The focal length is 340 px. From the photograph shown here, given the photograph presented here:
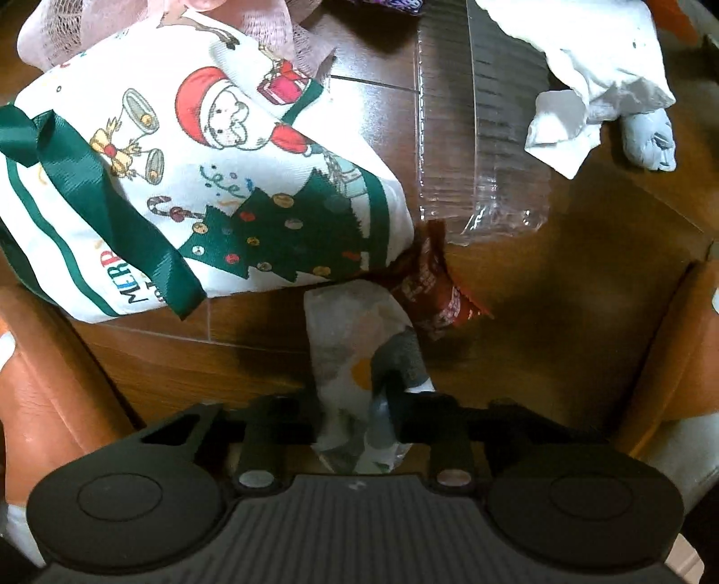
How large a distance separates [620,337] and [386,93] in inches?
10.15

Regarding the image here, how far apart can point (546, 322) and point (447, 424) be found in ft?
0.525

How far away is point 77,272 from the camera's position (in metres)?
0.111

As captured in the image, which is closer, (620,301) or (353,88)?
(353,88)

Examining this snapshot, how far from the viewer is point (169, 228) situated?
11.0cm

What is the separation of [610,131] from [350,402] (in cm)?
23.1

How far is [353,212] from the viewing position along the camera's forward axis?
0.104m

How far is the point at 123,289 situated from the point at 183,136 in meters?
0.087

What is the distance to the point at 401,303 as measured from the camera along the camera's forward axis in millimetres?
155

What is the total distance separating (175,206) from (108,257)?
0.045 metres

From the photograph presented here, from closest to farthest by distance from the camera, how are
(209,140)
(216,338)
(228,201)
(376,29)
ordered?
(209,140)
(228,201)
(376,29)
(216,338)

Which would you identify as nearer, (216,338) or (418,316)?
(418,316)

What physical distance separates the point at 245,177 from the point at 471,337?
6.41 inches

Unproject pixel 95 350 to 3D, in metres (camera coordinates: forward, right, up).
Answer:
(0.177, -0.179, -0.033)

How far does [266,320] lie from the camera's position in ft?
0.593

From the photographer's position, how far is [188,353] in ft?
0.604

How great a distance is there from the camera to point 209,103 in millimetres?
72

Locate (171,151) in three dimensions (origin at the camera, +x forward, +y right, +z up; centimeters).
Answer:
(7.9, -5.3, 4.3)

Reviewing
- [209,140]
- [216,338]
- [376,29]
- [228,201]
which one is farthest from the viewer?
[216,338]

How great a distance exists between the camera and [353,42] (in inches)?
5.00

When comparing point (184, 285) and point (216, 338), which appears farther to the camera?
point (216, 338)

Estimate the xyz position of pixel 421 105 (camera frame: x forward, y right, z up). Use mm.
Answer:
(141, 31, 95)

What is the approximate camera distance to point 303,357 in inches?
7.53
